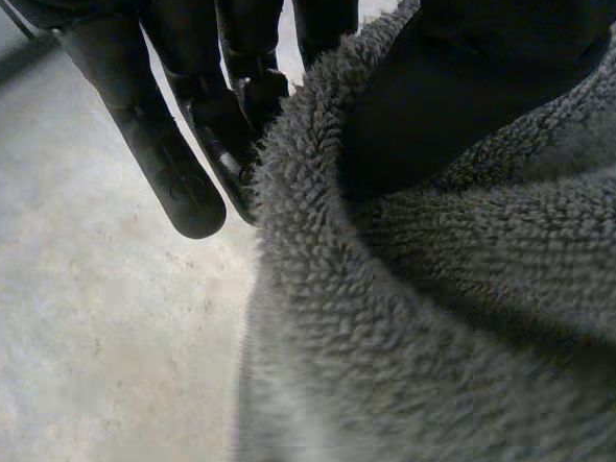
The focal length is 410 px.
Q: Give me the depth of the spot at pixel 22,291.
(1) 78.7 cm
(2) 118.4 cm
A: 1
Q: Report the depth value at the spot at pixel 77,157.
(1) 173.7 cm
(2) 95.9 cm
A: 2
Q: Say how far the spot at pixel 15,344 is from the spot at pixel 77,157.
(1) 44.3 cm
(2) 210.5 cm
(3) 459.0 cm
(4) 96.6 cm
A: 1
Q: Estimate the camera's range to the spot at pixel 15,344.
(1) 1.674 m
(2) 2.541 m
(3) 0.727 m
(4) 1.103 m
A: 3
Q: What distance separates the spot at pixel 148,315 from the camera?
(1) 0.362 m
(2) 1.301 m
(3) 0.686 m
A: 3
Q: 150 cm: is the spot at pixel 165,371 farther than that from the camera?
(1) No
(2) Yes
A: 1
